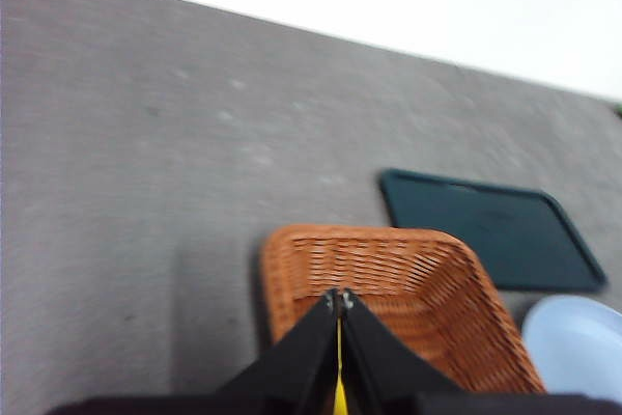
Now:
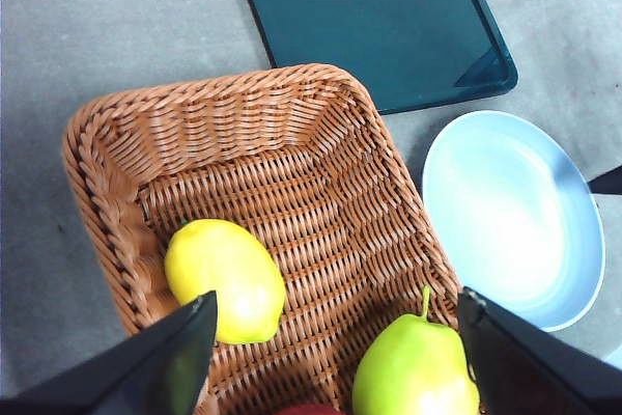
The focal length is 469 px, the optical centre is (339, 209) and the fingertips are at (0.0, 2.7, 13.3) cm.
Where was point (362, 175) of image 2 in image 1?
[469, 322]
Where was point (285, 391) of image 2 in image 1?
out of view
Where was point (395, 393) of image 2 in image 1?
out of view
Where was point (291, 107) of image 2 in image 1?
[412, 259]
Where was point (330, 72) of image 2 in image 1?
[444, 236]
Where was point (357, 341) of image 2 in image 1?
out of view
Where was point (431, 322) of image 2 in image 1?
out of view
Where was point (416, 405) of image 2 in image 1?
out of view
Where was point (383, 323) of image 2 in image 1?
out of view
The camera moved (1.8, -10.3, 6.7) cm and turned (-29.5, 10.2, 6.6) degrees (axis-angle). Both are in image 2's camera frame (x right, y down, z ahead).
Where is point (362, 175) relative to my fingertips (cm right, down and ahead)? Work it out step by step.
In image 1: (469, 322)
Lens distortion: small
Corrected for the turn = (469, 322) rotated by (29.5, -10.2, -6.6) degrees = (380, 64)
Disparity in y = 64 - 175 = -111 px
Pixels from centre = 64 - 209 = -145 px
Depth = (focal length * move down - pixels from centre * move ahead) / disparity = (469 * (-10.3) - (-145) * 6.7) / (-111) = (-4830.7 - (-971.5)) / (-111) = -3859.2 / (-111) = 34.8 cm
Right of the camera = (x - centre x) * depth / focal length = (362 - 339) * 34.8 / 469 = 1.7 cm
Down from the camera = (y - centre y) * depth / focal length = (175 - 209) * 34.8 / 469 = -2.5 cm
Offset = (right, down, depth) - fingertips = (1.7, -2.5, 34.8) - (0.0, 2.7, 13.3) = (1.7, -5.2, 21.5) cm
Between the fingers? no
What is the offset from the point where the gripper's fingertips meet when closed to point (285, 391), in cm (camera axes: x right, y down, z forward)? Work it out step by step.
In image 1: out of view, so can't triangulate
Depth ~ 30.1 cm
Right of the camera = (x - centre x) * depth / focal length = (285 - 339) * 30.1 / 469 = -3.5 cm
Down from the camera = (y - centre y) * depth / focal length = (391 - 209) * 30.1 / 469 = 11.7 cm
Offset = (right, down, depth) - fingertips = (-3.5, 11.7, 30.1) - (0.0, 2.7, 13.3) = (-3.5, 9.0, 16.8) cm
Between the fingers? no
